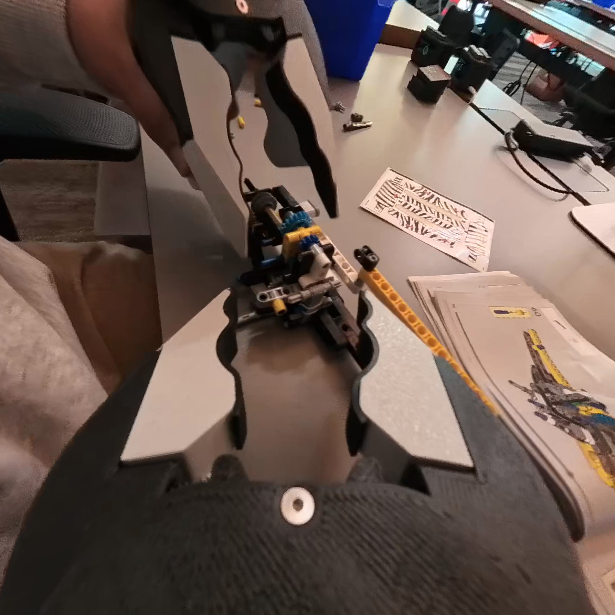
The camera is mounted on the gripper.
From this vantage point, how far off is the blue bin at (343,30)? The estimated depth of the blue bin at (343,30) from the camera is 42.5 centimetres.
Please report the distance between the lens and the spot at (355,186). The depth of the spot at (355,186) is 31.8 centimetres.
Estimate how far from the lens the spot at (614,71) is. The distance from the camera to the spot at (614,71) is 124.1 centimetres.
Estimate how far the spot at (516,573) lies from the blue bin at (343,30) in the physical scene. The blue bin at (343,30) and the spot at (516,573) sit about 59.4 centimetres from each other.
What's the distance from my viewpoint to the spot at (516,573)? The depth at the spot at (516,573) is 4.3 centimetres.
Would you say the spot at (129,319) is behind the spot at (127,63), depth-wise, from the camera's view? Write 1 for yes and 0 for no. 1
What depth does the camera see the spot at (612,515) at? From the look of it, the spot at (612,515) is 15.2 centimetres from the camera.
